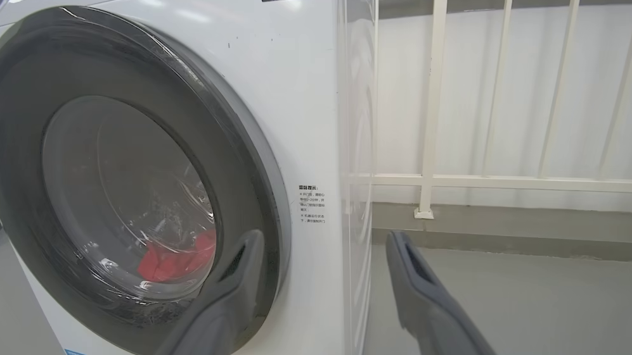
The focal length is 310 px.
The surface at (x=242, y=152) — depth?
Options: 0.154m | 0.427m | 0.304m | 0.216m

0.304m

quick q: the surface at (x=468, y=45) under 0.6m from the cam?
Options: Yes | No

No

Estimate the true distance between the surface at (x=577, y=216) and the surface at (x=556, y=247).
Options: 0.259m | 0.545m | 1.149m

0.259m

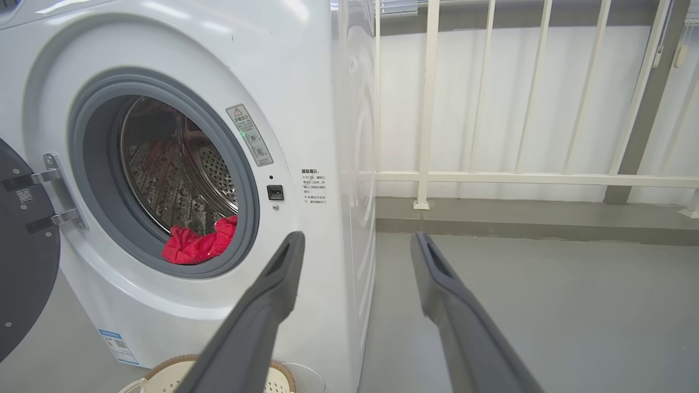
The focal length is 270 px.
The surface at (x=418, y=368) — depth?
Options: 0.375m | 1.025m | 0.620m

0.620m

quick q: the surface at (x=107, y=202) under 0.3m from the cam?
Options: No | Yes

No

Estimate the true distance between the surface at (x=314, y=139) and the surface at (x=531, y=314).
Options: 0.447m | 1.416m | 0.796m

0.796m

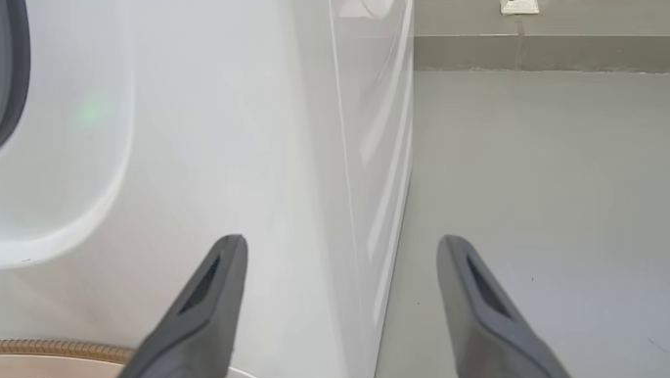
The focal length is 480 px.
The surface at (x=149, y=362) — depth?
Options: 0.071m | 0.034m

0.071m

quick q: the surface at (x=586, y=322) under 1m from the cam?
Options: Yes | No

Yes

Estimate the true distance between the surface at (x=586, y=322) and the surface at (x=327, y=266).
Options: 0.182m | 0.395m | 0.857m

0.395m

